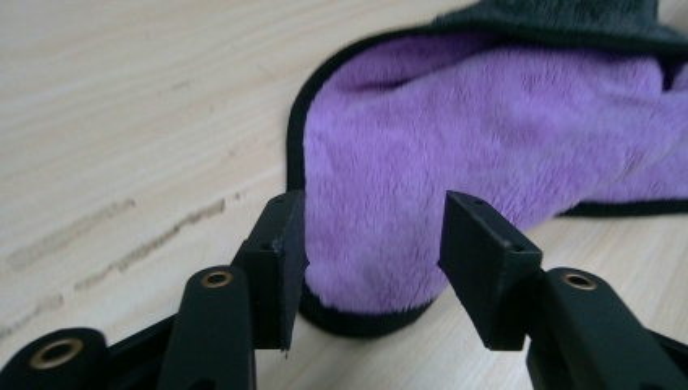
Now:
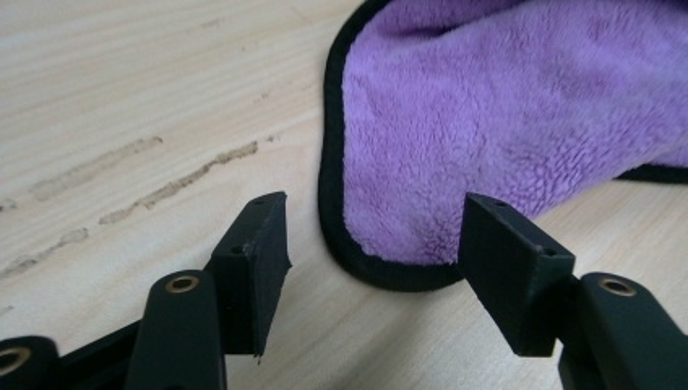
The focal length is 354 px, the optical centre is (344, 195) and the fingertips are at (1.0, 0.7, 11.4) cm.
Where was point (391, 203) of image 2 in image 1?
[348, 254]
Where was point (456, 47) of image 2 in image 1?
[407, 101]
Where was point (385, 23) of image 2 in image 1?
[342, 81]
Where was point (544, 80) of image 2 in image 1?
[485, 130]
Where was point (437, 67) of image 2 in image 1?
[390, 120]
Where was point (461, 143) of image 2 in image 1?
[412, 193]
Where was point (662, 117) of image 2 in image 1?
[581, 167]
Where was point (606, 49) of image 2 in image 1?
[538, 100]
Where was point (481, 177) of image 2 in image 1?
[426, 229]
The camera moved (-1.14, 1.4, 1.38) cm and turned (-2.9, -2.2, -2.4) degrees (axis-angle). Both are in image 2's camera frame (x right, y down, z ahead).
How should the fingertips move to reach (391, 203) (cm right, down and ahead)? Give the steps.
Match in image 1: (348, 254)
Lens distortion: small
With the camera's turn undone = (348, 254) rotated by (2.9, 2.2, 2.4) degrees = (359, 236)
Shift in y = 236 - 203 = 33 px
Pixels from centre = 236 - 195 = 41 px
Depth = (focal length * move down - pixels from centre * move ahead) / shift = (354 * 1.4 - 41 * 1.38) / 33 = (495.6 - 56.58) / 33 = 439.02 / 33 = 13.3 cm
Right of the camera = (x - centre x) * depth / focal length = (391 - 344) * 13.3 / 354 = 1.8 cm
Down from the camera = (y - centre y) * depth / focal length = (203 - 195) * 13.3 / 354 = 0.3 cm
Offset = (right, down, depth) - fingertips = (1.8, 0.3, 13.3) - (1.0, 0.7, 11.4) = (0.8, -0.4, 1.9) cm
Between the fingers? no
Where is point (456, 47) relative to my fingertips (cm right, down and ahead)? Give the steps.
Match in image 1: (407, 101)
Lens distortion: small
With the camera's turn undone = (407, 101) rotated by (2.9, 2.2, 2.4) degrees = (427, 84)
Shift in y = 84 - 47 = 37 px
Pixels from centre = 84 - 195 = -111 px
Depth = (focal length * move down - pixels from centre * move ahead) / shift = (354 * 1.4 - (-111) * 1.38) / 37 = (495.6 - (-153.18)) / 37 = 648.78 / 37 = 17.5 cm
Right of the camera = (x - centre x) * depth / focal length = (456 - 344) * 17.5 / 354 = 5.5 cm
Down from the camera = (y - centre y) * depth / focal length = (47 - 195) * 17.5 / 354 = -7.3 cm
Offset = (right, down, depth) - fingertips = (5.5, -7.3, 17.5) - (1.0, 0.7, 11.4) = (4.5, -8.0, 6.1) cm
Between the fingers? no
